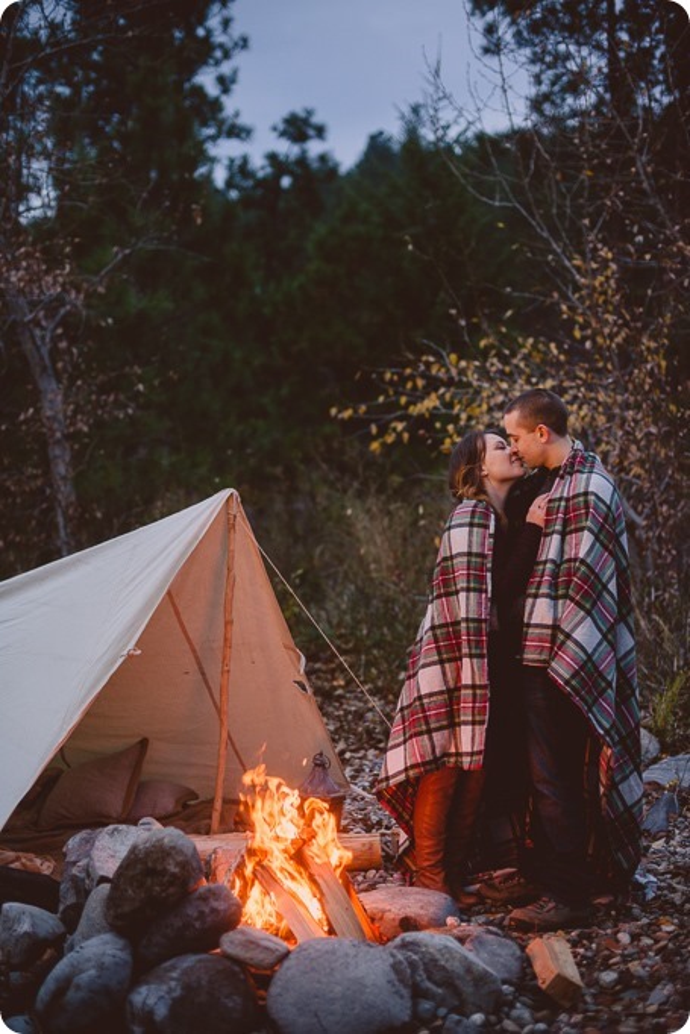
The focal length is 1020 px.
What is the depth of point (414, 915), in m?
3.576
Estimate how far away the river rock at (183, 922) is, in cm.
305.5
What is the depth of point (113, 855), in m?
3.621
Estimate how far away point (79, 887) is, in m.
3.531
